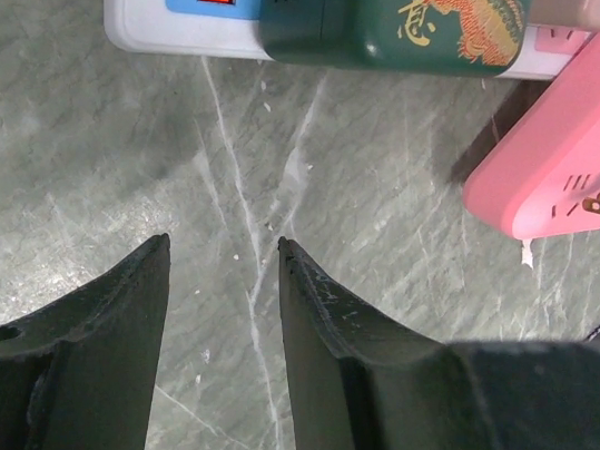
Q1. What distance lies between the white power strip @ (148, 29) and the tips of the gripper in inches? Answer in JSON.
A1. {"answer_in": 2.8}

